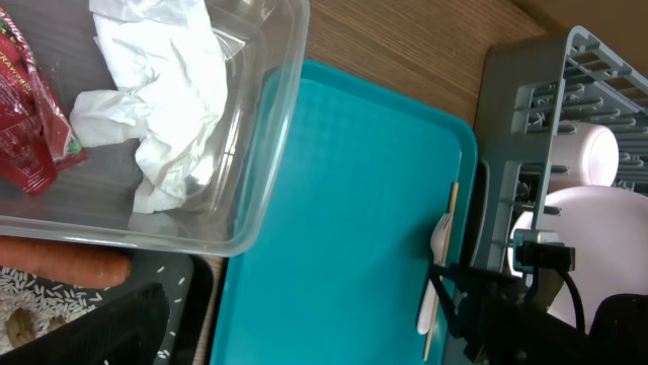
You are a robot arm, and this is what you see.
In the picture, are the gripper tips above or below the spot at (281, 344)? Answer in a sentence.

The gripper tips appear above the spot at (281, 344) in the picture.

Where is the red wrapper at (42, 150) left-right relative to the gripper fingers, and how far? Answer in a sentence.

The left/right gap between the gripper fingers and the red wrapper at (42, 150) measures 186 mm left.

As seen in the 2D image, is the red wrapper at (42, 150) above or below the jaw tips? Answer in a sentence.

The red wrapper at (42, 150) appears above the jaw tips in the 2D image.

